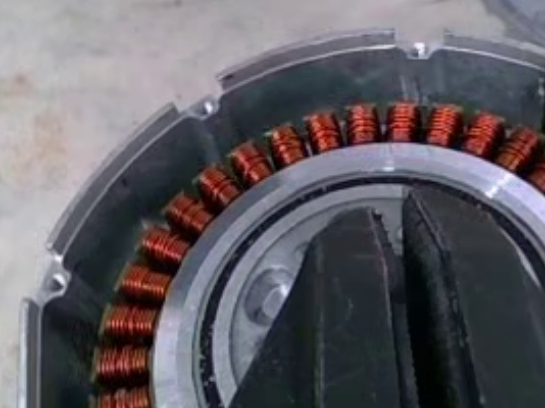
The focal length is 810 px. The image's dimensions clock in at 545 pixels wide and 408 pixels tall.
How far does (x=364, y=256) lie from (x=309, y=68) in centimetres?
5.8

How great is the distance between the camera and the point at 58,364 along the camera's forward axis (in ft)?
0.383

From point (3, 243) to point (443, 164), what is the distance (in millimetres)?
88

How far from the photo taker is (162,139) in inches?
5.03

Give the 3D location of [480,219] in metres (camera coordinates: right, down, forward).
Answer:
(0.023, 0.002, 0.087)

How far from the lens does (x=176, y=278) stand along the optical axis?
110mm

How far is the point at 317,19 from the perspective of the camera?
17.4 centimetres

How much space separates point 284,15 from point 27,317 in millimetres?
91

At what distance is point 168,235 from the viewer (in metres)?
0.120

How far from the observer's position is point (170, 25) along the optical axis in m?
0.182

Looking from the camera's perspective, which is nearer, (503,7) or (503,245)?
(503,245)

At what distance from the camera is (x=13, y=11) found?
19.5cm

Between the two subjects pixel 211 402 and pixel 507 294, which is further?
pixel 211 402

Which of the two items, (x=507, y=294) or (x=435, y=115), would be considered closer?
(x=507, y=294)

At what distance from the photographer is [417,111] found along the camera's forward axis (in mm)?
122

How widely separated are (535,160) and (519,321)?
0.052 m

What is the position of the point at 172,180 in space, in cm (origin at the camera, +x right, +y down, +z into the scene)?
(-1.6, -0.4, 12.9)

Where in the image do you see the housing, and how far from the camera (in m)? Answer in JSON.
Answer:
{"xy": [125, 341], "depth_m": 0.110}
